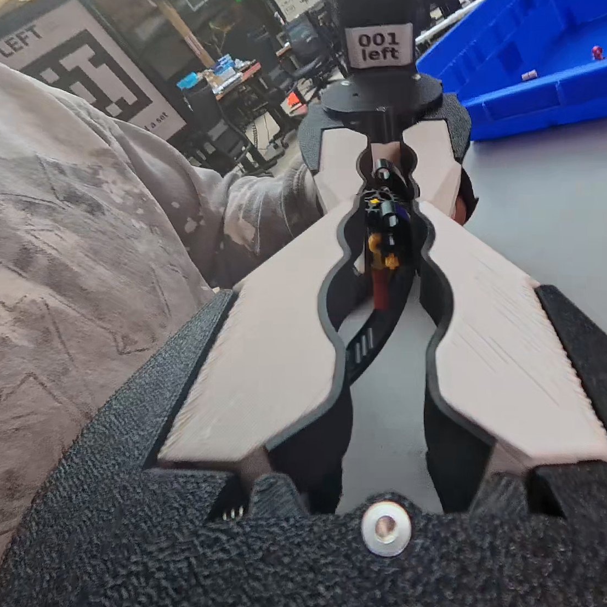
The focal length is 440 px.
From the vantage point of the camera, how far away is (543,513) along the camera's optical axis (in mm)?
61

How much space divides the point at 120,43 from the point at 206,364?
944 mm

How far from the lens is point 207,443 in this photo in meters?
0.072

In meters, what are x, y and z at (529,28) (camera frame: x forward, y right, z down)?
(0.468, 0.283, -0.346)

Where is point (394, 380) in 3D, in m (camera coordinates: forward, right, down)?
(0.277, 0.060, 0.046)

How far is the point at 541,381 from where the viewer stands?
0.230 ft

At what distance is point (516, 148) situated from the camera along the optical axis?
371mm

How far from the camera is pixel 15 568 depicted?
0.210 ft

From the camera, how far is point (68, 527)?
0.067 meters

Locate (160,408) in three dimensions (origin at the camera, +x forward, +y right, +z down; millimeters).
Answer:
(78, -21, 15)

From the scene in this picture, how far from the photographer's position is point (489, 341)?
78 mm

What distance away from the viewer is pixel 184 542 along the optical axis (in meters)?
0.058

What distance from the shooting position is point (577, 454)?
6.0 centimetres
